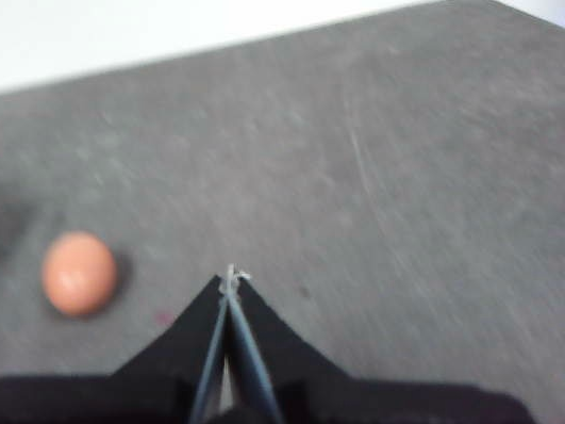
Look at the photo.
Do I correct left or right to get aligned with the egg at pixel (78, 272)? left
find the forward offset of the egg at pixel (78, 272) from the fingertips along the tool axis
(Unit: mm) roughly 143 mm
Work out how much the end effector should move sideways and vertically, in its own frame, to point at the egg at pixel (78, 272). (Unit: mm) left 95 mm, then down 80 mm
